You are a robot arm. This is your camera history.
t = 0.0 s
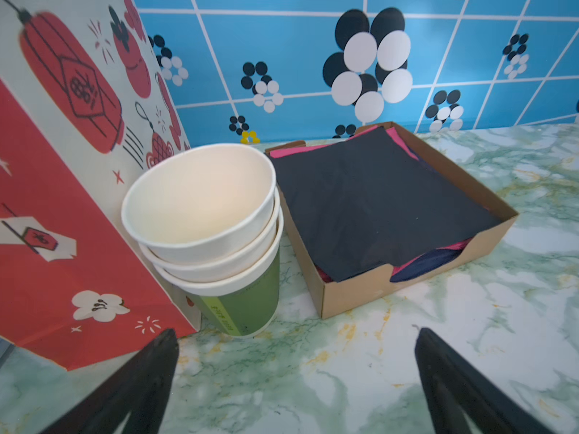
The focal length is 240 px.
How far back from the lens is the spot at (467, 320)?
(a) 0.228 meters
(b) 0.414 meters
a

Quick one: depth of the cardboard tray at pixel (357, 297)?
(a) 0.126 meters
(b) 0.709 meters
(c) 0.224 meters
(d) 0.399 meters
c

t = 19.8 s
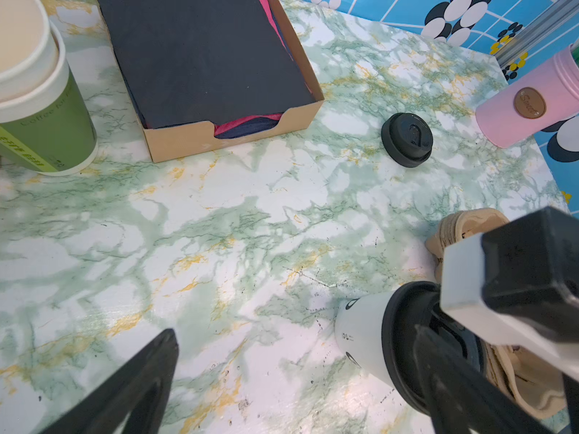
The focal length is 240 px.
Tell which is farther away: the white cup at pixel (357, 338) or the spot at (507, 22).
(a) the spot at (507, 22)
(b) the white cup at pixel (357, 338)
a

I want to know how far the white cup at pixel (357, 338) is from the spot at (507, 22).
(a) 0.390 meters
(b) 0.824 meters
b

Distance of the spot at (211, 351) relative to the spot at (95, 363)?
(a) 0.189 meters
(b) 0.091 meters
b

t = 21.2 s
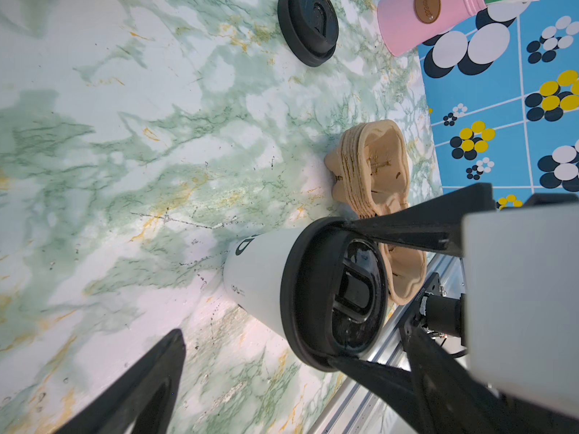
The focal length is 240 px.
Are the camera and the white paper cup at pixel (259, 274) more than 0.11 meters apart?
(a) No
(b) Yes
b

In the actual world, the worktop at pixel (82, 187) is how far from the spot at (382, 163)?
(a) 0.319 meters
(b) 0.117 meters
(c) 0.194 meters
a

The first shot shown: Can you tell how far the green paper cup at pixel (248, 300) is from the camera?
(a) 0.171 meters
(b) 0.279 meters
a

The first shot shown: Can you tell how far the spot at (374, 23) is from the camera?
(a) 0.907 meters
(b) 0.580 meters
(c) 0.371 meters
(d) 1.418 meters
c

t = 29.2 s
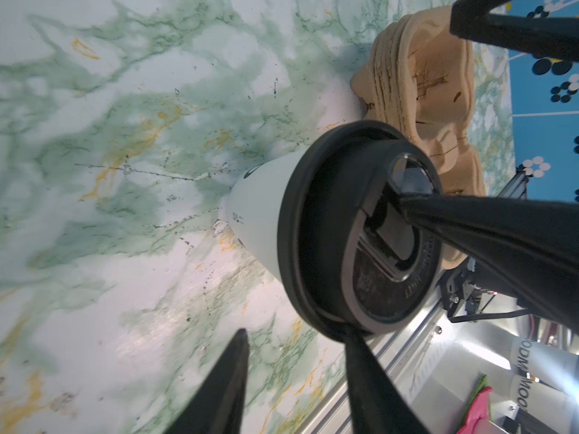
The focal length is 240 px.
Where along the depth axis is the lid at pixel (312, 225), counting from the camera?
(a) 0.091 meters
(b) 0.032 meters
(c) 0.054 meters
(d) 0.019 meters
a

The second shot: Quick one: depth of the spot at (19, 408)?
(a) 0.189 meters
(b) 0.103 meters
a

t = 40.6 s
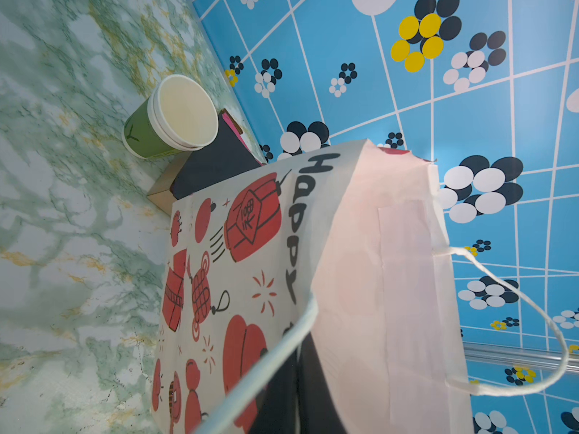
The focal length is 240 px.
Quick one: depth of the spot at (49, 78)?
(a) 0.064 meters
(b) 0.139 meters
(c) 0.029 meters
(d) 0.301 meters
d

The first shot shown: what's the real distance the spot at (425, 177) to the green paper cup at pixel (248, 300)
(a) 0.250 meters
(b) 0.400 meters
a

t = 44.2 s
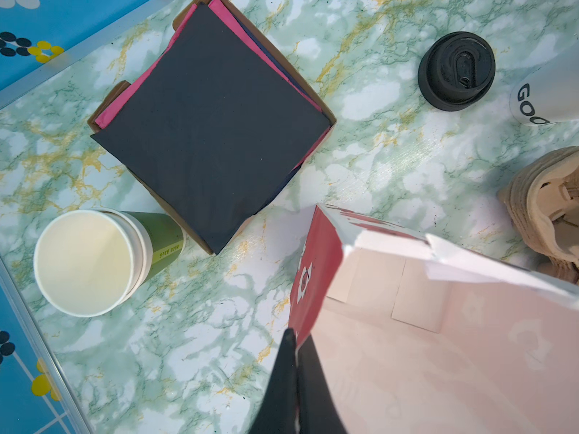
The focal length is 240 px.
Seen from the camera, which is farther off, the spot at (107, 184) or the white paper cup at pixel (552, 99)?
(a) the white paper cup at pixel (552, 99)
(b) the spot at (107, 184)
b

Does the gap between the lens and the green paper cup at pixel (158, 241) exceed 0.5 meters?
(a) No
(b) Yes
a

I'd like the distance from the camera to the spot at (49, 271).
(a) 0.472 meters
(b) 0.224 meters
b

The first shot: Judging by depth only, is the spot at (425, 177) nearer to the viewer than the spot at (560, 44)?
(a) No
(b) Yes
b

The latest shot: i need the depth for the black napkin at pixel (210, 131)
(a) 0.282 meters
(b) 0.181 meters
a

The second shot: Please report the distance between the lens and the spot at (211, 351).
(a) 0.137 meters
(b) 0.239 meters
b

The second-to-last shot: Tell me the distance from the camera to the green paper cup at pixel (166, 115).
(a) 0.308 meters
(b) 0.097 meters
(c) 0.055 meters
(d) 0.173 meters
a

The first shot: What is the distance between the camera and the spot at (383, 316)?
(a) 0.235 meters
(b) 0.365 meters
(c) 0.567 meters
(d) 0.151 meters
a

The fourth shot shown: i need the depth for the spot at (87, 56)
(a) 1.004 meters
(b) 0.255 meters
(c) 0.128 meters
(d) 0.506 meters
c

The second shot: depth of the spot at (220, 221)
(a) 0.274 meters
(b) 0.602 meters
a

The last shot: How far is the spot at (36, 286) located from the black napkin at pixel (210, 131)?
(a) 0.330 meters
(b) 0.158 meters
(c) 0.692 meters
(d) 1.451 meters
a

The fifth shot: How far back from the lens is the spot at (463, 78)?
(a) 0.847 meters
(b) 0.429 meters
b

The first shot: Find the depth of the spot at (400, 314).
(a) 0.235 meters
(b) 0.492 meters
a

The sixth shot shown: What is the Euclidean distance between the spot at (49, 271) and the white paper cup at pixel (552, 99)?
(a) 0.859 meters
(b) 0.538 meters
b

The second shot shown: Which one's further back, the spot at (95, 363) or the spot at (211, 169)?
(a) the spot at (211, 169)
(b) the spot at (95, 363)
a

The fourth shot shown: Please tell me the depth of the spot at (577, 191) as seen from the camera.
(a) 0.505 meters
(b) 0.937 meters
a

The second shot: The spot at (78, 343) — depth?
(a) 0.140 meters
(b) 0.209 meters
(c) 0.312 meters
b

